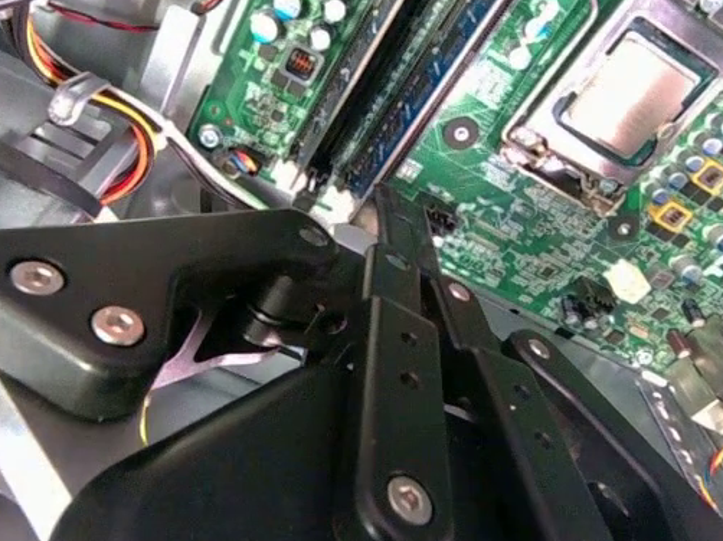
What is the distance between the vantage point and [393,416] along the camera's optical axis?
0.252ft

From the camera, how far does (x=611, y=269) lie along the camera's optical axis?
0.23m

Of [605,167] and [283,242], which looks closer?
[283,242]

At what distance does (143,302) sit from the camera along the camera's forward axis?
7.9 centimetres

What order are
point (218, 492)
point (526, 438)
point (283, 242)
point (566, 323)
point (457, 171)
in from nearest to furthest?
point (218, 492)
point (526, 438)
point (283, 242)
point (457, 171)
point (566, 323)

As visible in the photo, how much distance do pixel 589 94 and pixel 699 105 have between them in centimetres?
3.6

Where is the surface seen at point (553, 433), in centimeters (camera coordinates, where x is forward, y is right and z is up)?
(9.0, 3.0, -2.6)

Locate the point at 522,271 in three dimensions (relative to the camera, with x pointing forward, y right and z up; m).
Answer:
(0.228, 0.064, 0.000)

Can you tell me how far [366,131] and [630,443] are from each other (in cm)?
12.5

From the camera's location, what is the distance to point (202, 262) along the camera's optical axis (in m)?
0.09

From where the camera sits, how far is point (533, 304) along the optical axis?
0.24m

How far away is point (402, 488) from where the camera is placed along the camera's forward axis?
67 millimetres

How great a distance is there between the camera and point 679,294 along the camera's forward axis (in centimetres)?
23.5

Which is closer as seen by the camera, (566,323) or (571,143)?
(571,143)

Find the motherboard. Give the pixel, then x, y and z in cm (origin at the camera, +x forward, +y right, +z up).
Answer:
(581,190), at (20.4, 7.8, 2.9)

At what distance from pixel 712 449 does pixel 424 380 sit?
0.20 meters

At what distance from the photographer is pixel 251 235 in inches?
4.27

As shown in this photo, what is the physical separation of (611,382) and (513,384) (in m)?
0.18
